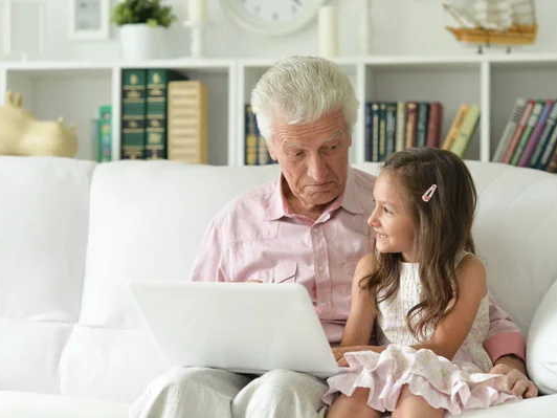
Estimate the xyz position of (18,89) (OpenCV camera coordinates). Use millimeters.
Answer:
(-952, -437, 3337)

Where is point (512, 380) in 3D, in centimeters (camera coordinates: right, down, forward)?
(42, 31, 165)

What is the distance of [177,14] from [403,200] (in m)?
1.87

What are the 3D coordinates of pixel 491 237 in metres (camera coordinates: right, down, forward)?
(0.47, 0.06, 2.01)

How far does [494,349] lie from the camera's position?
180 centimetres

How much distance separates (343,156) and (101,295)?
700 millimetres

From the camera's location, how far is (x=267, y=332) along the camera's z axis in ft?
5.06

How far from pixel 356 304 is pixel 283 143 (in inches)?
15.7

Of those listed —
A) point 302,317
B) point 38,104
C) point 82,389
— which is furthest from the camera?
point 38,104

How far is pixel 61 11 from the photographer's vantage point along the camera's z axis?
346 centimetres

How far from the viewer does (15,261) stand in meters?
2.31

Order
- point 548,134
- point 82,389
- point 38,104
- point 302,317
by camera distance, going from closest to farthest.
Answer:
point 302,317, point 82,389, point 548,134, point 38,104

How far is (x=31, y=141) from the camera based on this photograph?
9.87 ft

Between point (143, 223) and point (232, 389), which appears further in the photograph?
point (143, 223)

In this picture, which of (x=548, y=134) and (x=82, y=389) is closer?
(x=82, y=389)

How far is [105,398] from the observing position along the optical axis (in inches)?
84.5

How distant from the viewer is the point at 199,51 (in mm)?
3171

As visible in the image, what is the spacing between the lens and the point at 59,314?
2275mm

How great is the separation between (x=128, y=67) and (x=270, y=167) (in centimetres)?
106

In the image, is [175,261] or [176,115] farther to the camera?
[176,115]

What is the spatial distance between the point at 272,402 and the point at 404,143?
167 centimetres

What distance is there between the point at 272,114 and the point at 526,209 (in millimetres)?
597

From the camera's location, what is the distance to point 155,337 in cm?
165
